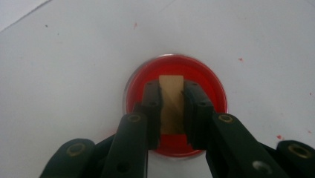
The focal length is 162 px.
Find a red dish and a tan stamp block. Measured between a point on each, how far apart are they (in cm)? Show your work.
Red dish: at (211, 85), depth ≈ 12.6 cm
Tan stamp block: at (171, 101), depth ≈ 9.5 cm
Offset in the image plane ≈ 3.6 cm
Depth offset = 12.6 - 9.5 = 3.1 cm
Straight-line distance = √(offset in the image plane² + depth offset²) = √(3.6² + 3.1²) = 4.8 cm
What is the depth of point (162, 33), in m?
0.145
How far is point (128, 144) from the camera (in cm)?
5.8
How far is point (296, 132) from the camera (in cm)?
14.2
